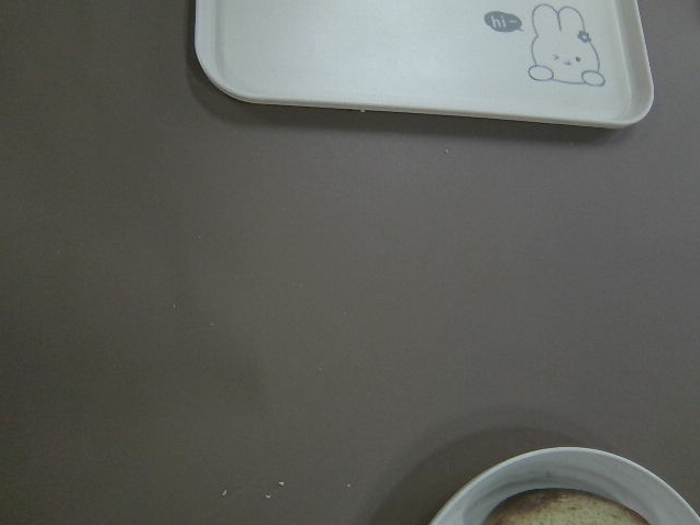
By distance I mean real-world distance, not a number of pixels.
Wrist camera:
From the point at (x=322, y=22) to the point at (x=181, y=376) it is 0.233 meters.
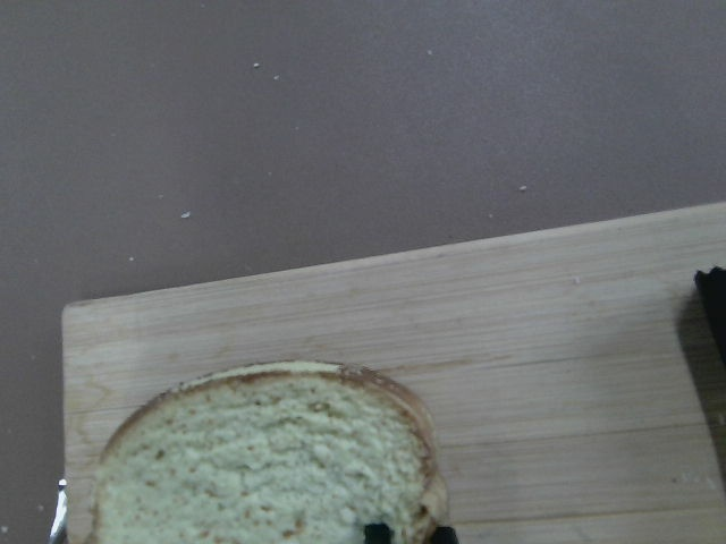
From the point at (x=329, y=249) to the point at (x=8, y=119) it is 0.170 meters.
